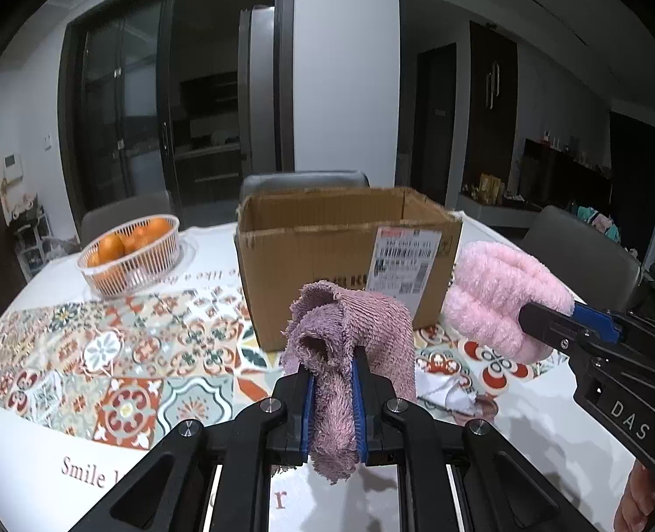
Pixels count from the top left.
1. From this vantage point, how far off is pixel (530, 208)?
~2.22 m
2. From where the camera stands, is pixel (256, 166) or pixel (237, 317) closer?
Pixel (237, 317)
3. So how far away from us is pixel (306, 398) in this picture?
~0.08 m
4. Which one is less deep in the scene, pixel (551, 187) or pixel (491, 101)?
Pixel (491, 101)
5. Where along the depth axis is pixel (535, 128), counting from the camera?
~2.11 m
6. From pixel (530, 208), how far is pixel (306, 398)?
~3.11 m
